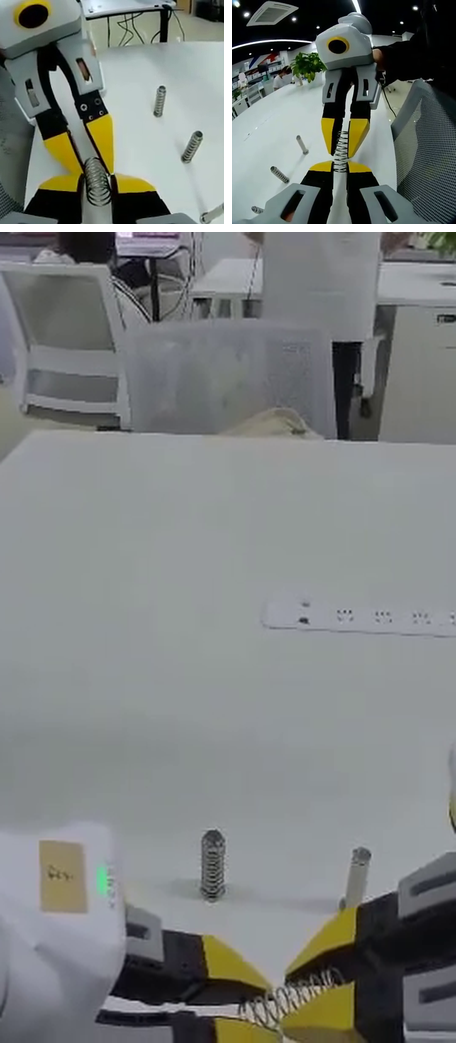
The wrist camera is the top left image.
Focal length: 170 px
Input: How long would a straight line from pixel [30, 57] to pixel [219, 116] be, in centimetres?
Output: 32.7
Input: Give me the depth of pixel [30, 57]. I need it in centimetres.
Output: 13.9
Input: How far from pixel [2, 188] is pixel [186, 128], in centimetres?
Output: 30.7
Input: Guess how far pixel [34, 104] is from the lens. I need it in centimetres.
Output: 13.6
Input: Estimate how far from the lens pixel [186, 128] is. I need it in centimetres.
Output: 28.1
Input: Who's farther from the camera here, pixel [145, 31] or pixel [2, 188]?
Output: pixel [145, 31]
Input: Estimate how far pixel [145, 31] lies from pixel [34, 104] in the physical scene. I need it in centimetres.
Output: 317.2
